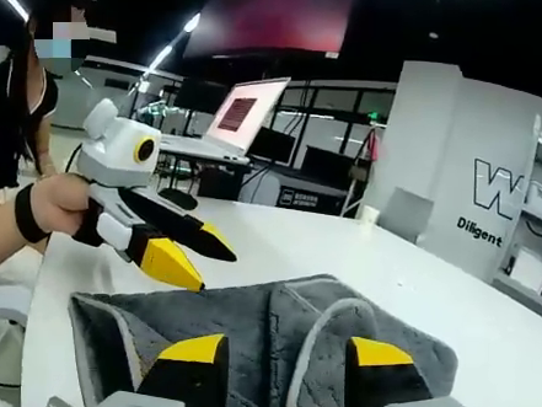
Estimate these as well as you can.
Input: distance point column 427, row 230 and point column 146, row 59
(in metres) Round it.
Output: 6.30 m
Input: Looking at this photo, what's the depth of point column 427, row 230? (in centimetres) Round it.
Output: 239 cm
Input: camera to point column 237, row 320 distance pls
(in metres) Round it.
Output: 0.23 m
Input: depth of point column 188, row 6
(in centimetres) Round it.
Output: 279 cm
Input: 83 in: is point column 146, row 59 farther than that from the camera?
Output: yes
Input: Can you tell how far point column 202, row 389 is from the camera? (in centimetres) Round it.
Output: 7 cm
